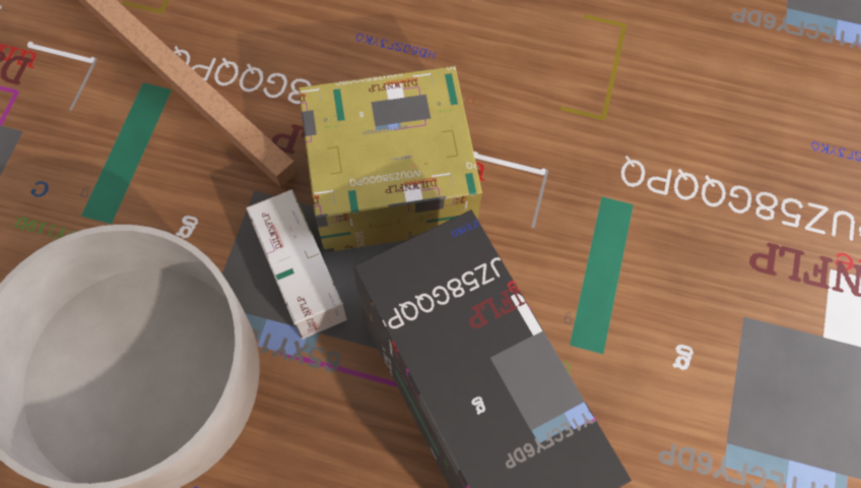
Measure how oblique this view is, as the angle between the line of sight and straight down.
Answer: About 22 degrees.
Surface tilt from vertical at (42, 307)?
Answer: About 2 degrees.
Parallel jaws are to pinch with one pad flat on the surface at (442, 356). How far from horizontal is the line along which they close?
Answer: About 90 degrees.
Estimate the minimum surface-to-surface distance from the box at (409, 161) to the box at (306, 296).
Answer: About 4 mm.
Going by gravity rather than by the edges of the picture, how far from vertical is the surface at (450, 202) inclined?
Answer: About 1 degree.
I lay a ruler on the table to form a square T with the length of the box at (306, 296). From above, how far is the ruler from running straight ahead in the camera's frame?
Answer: About 65 degrees.
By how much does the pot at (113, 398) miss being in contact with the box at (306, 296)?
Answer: About 24 mm.
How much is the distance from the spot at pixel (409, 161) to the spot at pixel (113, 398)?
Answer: About 220 mm.
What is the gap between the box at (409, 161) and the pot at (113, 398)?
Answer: About 60 mm.
